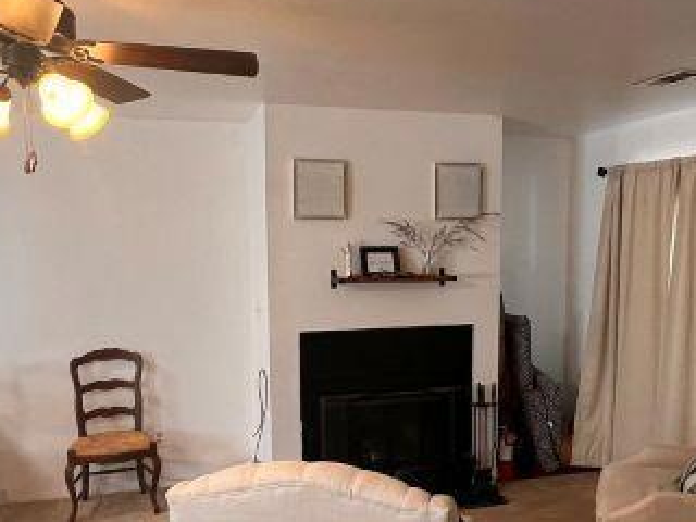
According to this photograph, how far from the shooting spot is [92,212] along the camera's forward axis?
471cm

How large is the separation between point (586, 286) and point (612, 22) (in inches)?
118

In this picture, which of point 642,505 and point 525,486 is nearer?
point 642,505

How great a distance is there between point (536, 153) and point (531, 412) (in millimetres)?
1970

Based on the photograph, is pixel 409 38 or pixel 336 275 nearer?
pixel 409 38

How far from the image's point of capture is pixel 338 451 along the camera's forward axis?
14.4ft

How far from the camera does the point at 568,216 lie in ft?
18.0

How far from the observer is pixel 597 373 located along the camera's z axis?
4.82m

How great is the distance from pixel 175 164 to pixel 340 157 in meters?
1.16

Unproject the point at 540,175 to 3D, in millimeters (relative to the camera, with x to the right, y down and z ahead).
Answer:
(1492, -651, 5470)

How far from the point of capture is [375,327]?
4.44 metres

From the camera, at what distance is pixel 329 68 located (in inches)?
134

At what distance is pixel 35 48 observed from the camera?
215 cm

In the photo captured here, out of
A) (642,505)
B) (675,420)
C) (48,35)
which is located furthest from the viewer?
(675,420)

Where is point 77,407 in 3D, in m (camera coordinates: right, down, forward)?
(-1.68, 0.93, 4.55)

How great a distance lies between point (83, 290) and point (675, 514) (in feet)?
12.1

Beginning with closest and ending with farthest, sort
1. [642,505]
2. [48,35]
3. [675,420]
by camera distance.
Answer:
1. [48,35]
2. [642,505]
3. [675,420]

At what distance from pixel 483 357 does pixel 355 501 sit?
2.71 m

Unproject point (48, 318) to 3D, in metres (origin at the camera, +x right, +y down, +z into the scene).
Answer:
(-1.87, 0.38, 4.66)

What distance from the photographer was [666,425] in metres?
4.24

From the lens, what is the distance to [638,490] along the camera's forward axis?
316 cm

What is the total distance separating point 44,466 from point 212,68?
3486 millimetres
